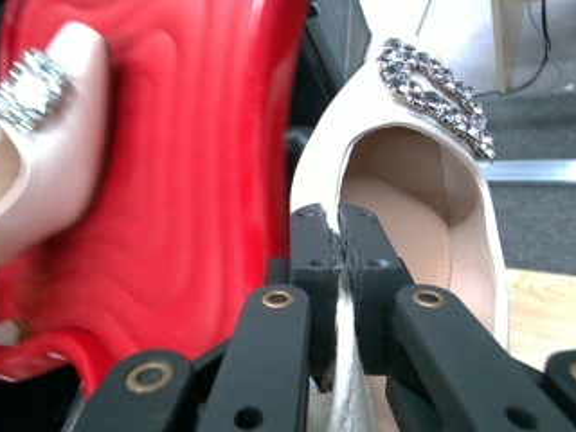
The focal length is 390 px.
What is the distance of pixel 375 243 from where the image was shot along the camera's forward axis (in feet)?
0.290

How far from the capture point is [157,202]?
207 mm

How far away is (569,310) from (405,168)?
348 millimetres

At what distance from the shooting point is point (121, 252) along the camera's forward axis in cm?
22.2

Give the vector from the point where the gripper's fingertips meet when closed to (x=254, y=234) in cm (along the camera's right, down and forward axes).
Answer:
(-2.5, 0.1, 4.9)

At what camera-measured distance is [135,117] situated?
0.221 meters

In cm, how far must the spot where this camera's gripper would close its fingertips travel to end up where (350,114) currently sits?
5.6

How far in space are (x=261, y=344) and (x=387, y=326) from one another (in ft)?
0.099

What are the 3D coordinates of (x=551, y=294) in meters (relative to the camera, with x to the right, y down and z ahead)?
(0.284, 0.084, 0.412)

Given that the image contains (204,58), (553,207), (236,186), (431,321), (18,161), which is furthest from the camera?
(553,207)

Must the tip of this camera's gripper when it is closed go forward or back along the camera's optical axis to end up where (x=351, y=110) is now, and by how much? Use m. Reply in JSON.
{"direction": "forward", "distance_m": 0.034}

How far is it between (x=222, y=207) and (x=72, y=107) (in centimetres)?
10.2

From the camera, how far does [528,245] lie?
109.3cm

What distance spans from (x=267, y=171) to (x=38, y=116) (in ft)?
0.414

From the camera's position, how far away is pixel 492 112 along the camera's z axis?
1.429 metres

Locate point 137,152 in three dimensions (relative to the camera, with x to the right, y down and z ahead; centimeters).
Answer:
(-8.3, -3.6, 21.9)

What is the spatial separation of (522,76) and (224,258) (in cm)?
168.2

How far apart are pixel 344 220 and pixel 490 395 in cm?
6.0

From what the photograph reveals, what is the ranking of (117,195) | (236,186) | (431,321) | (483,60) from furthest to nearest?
(483,60) → (117,195) → (236,186) → (431,321)

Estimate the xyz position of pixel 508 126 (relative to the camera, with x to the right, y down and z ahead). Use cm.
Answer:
(78.3, -31.6, 136.0)

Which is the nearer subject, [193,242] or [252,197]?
[252,197]

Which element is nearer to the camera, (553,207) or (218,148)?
(218,148)

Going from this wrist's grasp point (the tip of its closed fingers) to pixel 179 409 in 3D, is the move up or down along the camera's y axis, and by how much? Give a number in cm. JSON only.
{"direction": "down", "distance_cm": 1.8}

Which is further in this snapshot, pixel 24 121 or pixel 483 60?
pixel 483 60

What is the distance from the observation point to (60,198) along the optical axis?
216 mm

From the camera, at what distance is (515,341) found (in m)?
0.402

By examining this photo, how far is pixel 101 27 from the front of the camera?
0.817ft
